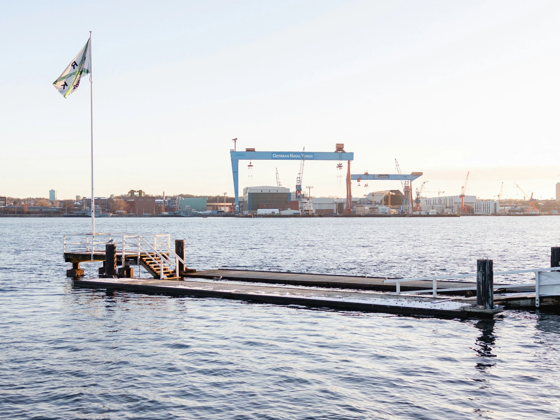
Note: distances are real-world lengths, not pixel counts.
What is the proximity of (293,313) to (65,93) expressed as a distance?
18.4 meters

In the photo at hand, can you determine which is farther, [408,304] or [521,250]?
[521,250]

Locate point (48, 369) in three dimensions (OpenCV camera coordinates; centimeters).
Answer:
(-587, 406, 1383)

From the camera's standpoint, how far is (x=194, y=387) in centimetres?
1221

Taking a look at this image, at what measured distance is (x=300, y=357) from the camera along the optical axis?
1458 cm

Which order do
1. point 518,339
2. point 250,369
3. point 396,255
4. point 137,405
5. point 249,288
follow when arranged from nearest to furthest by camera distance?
point 137,405, point 250,369, point 518,339, point 249,288, point 396,255

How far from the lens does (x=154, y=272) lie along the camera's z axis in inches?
1173

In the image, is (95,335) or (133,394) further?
(95,335)

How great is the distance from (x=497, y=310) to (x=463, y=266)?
22276 millimetres

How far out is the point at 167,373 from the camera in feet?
43.7

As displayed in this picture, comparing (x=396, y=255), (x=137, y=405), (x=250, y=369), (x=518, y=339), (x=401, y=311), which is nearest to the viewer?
(x=137, y=405)

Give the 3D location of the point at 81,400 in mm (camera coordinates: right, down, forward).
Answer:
(-4188, 4054, 11512)

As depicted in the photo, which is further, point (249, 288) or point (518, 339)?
point (249, 288)

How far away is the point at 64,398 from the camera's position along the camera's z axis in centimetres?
1167

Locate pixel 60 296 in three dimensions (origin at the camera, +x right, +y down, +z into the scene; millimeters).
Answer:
(-10794, 4296, 26823)

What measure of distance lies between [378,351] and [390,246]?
174ft

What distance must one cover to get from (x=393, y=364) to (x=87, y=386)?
7.45 metres

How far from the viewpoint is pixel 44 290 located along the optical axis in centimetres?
2976

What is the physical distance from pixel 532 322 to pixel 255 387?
11.5 m

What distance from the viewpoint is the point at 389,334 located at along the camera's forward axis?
16753 mm

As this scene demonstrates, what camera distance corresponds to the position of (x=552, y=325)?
1792cm

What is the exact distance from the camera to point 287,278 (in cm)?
2783

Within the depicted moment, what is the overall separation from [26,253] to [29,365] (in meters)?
49.0
